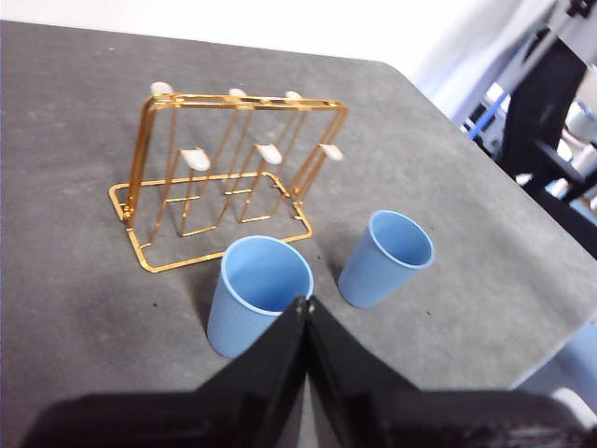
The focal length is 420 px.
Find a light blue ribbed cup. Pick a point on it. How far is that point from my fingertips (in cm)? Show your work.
Where the fingertips would meet: at (305, 310), depth ≈ 13.3 cm
Light blue ribbed cup: at (264, 273), depth ≈ 41.5 cm
Forward = object depth - fingertip depth = 41.5 - 13.3 = 28.2 cm
Right of the fingertips ≈ -4.0 cm
Down from the fingertips ≈ 2.1 cm
Total distance = sqrt(forward^2 + right^2 + down^2) = sqrt(28.2^2 + (-4.0)^2 + 2.1^2) = 28.6 cm
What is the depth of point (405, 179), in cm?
76.8
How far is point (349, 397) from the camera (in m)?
0.073
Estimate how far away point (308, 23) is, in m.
0.907
